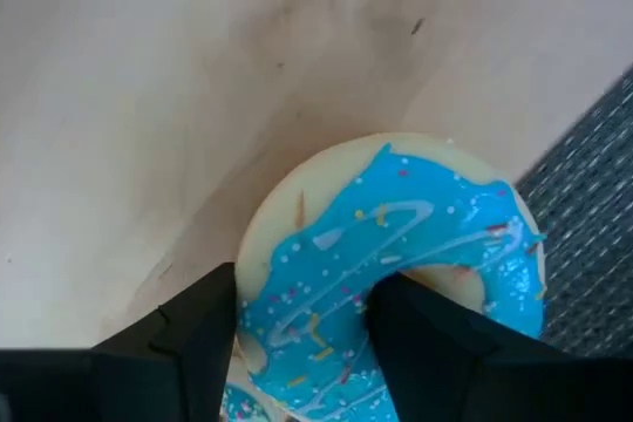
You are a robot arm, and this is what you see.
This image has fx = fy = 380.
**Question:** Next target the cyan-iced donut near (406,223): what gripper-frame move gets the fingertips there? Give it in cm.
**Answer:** right 2.0 / up 2.6 / back 2.0

